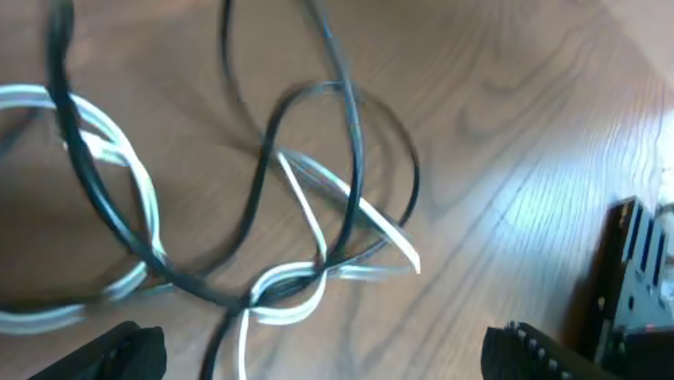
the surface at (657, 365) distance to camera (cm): 31.3
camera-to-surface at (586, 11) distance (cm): 65.7
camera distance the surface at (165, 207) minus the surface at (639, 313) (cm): -14.5
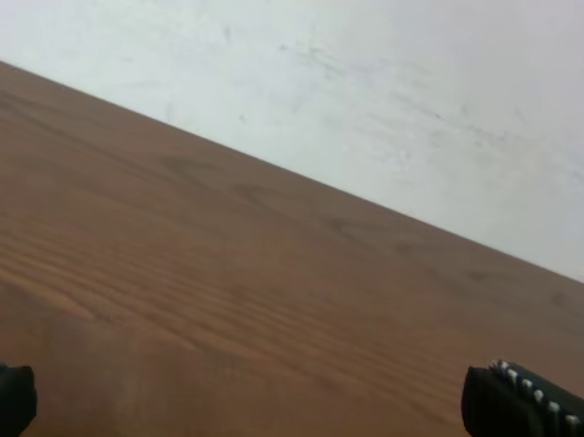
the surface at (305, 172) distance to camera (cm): 63.7
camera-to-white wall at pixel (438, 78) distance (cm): 58.1
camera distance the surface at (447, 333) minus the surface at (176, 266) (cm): 9.3
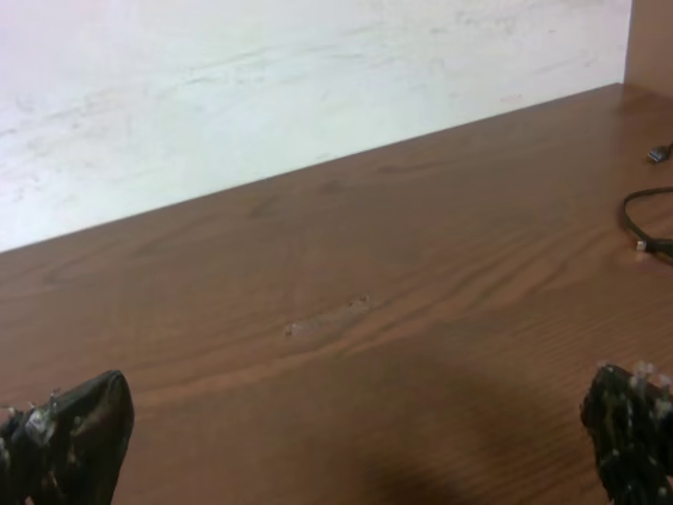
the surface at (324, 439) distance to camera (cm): 27.9
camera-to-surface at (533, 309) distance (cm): 32.9
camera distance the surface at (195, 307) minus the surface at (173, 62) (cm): -10.9
